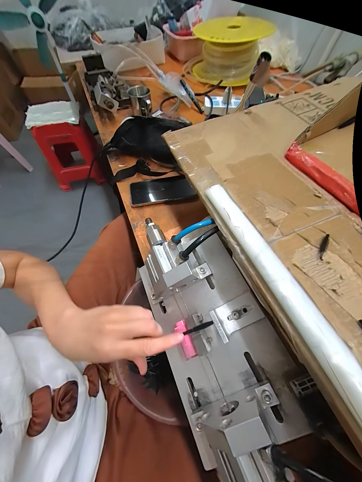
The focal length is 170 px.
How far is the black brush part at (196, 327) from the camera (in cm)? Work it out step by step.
Opposite edges: (183, 334), (213, 322)
True span ≈ 3.8 cm
Span in pixels = √((213 - 183)² + (334 - 322)²) = 32 px
Distance = focal length × true span / span in pixels = 170 × 3.8 / 32 = 20.2 cm
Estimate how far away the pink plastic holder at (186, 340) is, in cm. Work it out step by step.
Opposite edges: (178, 321), (192, 358)
True span ≈ 5.5 cm
Span in pixels = √((192 - 178)² + (358 - 321)²) = 40 px
Distance = focal length × true span / span in pixels = 170 × 5.5 / 40 = 23.4 cm
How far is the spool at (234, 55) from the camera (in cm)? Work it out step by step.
Opposite edges: (192, 30), (275, 30)
True span ≈ 30.6 cm
Span in pixels = 275 - 192 = 83 px
Distance = focal length × true span / span in pixels = 170 × 30.6 / 83 = 62.7 cm
